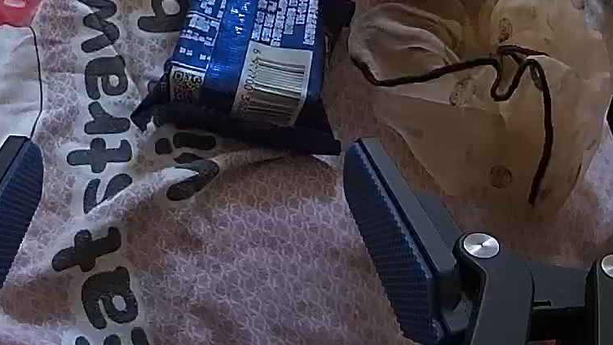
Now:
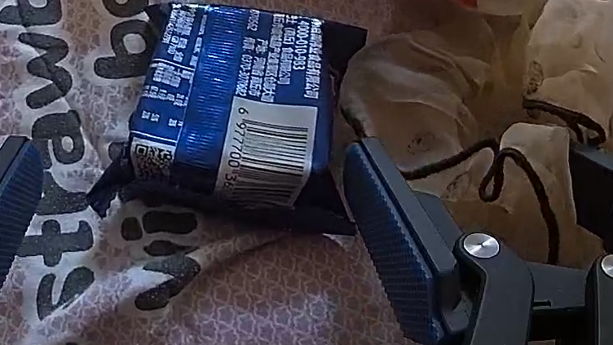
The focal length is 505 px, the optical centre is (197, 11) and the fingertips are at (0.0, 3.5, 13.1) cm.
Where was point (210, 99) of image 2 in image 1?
[231, 41]
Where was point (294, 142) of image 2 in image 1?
[294, 75]
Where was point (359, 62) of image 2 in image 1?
[362, 22]
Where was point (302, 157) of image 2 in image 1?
[300, 86]
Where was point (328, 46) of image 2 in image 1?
[323, 9]
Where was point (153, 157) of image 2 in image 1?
[187, 81]
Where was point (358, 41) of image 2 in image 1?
[349, 9]
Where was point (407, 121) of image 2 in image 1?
[405, 63]
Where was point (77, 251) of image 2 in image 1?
[118, 162]
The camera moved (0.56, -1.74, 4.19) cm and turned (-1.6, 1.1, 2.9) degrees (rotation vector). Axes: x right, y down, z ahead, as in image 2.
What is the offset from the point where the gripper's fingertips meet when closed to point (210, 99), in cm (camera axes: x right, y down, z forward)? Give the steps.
Same point in image 1: (231, 41)
Lens distortion: small
With the camera's turn undone = (231, 41) rotated by (1.6, -1.1, -2.9) degrees = (222, 25)
Shift in y = 25 - 99 = -74 px
Pixels from centre = 25 - 11 = 14 px
Depth = (focal length * move down - pixels from centre * move ahead) / shift = (505 * (-1.74) - 14 * 4.19) / (-74) = (-878.7 - 58.66) / (-74) = -937.36 / (-74) = 12.7 cm
Right of the camera = (x - centre x) * depth / focal length = (210 - 197) * 12.7 / 505 = 0.3 cm
Down from the camera = (y - centre y) * depth / focal length = (99 - 11) * 12.7 / 505 = 2.2 cm
Offset = (right, down, depth) - fingertips = (0.3, 2.2, 12.7) - (0.0, 3.5, 13.1) = (0.3, -1.3, -0.4) cm
Between the fingers? maybe
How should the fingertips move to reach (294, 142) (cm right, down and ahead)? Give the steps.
Same point in image 1: (294, 75)
Lens distortion: small
With the camera's turn undone = (294, 75) rotated by (1.6, -1.1, -2.9) degrees = (286, 56)
Shift in y = 56 - 142 = -86 px
Pixels from centre = 56 - 11 = 45 px
Depth = (focal length * move down - pixels from centre * move ahead) / shift = (505 * (-1.74) - 45 * 4.19) / (-86) = (-878.7 - 188.55) / (-86) = -1067.25 / (-86) = 12.4 cm
Right of the camera = (x - centre x) * depth / focal length = (294 - 197) * 12.4 / 505 = 2.4 cm
Down from the camera = (y - centre y) * depth / focal length = (142 - 11) * 12.4 / 505 = 3.2 cm
Offset = (right, down, depth) - fingertips = (2.4, 3.2, 12.4) - (0.0, 3.5, 13.1) = (2.4, -0.3, -0.7) cm
Between the fingers? maybe
